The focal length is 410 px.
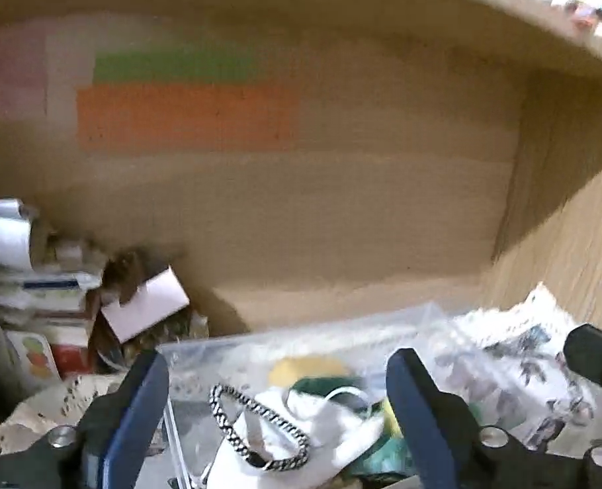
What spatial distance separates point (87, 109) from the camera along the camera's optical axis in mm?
309

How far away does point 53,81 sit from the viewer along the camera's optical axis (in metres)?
0.29

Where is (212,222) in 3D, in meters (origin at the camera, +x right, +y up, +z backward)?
(-0.087, 0.022, -0.393)

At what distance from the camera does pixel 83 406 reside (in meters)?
0.26

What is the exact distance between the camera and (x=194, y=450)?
0.28 m

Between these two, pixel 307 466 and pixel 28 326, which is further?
pixel 28 326

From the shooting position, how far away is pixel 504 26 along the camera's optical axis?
0.706ft

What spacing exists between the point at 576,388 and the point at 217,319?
1.383 ft

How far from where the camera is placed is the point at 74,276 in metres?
0.27

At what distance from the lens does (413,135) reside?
0.43 m

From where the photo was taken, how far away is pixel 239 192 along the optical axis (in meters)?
0.39

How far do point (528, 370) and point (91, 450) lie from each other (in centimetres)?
44.0

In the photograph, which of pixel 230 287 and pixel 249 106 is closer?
pixel 249 106

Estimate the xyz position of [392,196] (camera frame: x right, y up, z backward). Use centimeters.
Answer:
(10.5, 5.4, -45.5)

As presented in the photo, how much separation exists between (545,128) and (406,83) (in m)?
0.20

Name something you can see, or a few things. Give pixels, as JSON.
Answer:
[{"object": "black-and-white braided band", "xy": [259, 435]}]

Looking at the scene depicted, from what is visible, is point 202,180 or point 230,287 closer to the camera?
point 202,180

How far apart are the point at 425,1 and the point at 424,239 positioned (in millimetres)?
334
